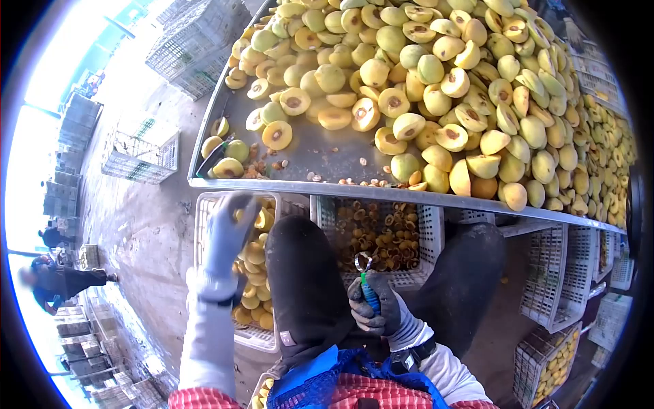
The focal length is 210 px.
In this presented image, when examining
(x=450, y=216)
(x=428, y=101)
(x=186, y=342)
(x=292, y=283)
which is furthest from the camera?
(x=450, y=216)

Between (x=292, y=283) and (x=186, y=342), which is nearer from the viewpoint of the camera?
(x=186, y=342)

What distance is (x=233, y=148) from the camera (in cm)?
45.0

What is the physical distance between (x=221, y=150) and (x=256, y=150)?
89 mm

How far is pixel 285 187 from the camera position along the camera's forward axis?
1.281ft

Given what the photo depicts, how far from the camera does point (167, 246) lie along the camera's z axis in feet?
3.428

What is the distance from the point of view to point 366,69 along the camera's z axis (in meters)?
0.357

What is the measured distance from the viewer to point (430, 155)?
340 mm

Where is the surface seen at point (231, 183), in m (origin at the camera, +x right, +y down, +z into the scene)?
(-0.206, -0.064, 0.429)

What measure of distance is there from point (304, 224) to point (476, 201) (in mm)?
371

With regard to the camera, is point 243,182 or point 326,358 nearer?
point 326,358

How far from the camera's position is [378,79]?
0.356 m

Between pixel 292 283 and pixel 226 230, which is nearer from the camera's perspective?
pixel 226 230

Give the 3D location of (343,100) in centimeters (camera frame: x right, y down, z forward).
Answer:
(3.9, -23.8, 40.1)

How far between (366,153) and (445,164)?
16.5cm

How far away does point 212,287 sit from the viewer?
26.6 cm

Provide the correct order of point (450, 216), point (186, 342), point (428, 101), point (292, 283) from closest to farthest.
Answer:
point (186, 342), point (428, 101), point (292, 283), point (450, 216)

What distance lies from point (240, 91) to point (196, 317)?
608 mm

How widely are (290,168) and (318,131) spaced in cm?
11.1

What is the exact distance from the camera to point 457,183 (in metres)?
0.327

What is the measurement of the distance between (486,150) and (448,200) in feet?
0.422

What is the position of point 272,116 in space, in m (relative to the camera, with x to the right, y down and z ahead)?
(-0.122, -0.222, 0.439)

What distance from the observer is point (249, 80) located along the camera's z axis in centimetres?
52.9
